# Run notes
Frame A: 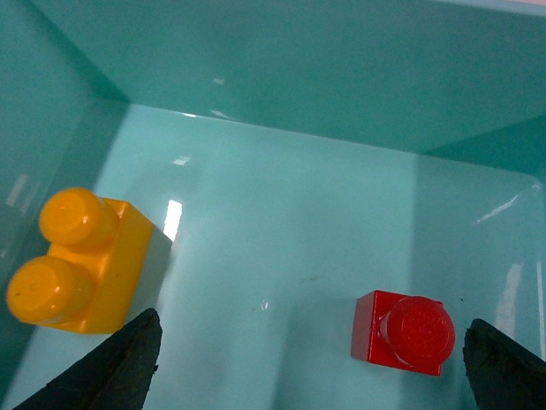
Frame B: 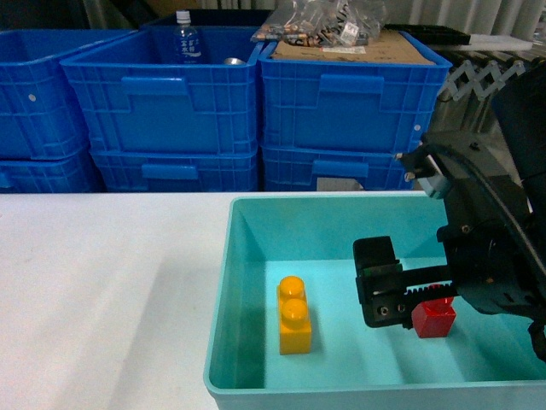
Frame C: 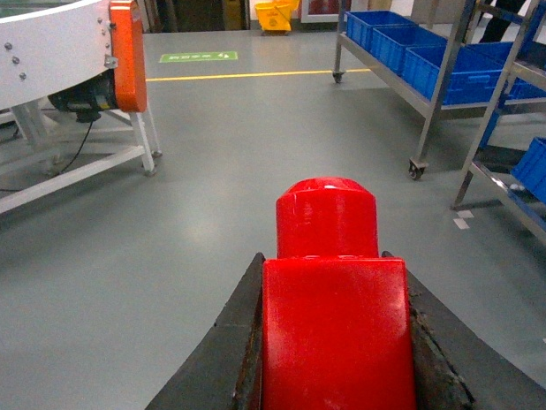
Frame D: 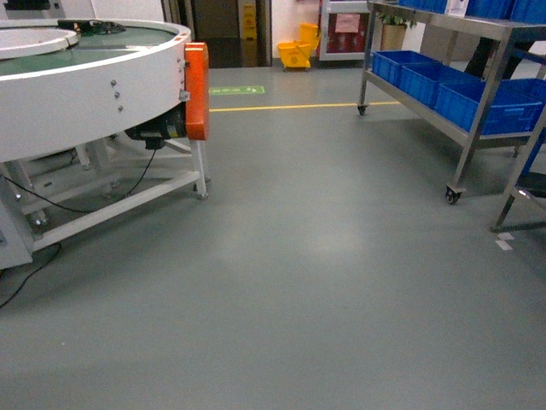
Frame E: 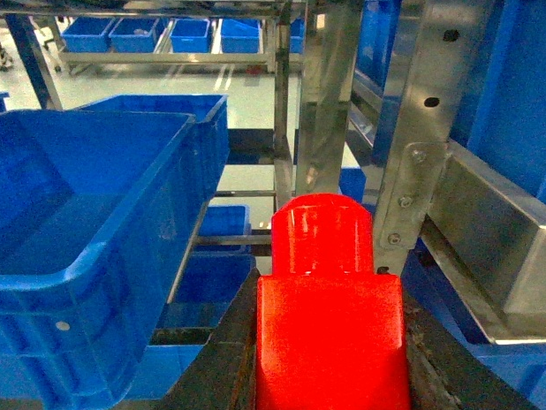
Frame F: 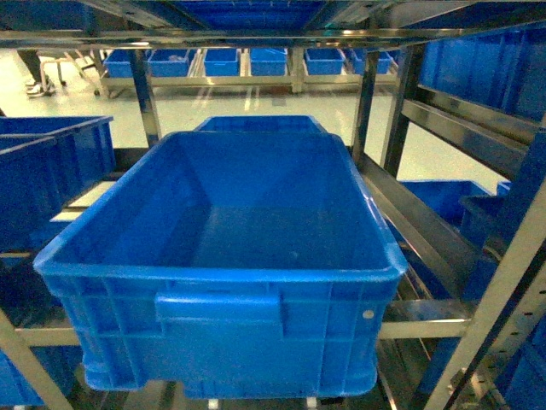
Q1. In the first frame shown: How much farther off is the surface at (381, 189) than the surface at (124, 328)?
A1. By about 0.117 metres.

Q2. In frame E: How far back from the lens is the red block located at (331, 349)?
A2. The depth is 0.073 metres.

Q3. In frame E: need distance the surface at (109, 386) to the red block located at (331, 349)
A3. Roughly 0.320 metres in a straight line.

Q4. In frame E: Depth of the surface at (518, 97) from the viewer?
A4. Looks like 0.262 metres.

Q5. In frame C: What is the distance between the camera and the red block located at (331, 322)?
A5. Looks like 0.072 metres.

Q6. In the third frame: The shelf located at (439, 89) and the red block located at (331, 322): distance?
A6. Approximately 1.767 metres.

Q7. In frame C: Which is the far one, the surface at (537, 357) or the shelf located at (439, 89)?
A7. The shelf located at (439, 89), I'd say.

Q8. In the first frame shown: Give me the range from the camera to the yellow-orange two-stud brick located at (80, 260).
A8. Looks like 0.154 metres.

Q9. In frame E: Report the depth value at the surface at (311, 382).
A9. The depth is 0.072 metres.

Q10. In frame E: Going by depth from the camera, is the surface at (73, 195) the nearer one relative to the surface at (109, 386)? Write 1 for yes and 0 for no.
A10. 0

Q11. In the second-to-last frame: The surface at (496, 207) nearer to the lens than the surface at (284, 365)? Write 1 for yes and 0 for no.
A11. 0

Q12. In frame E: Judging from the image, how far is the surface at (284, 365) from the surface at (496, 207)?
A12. Just about 0.244 metres.

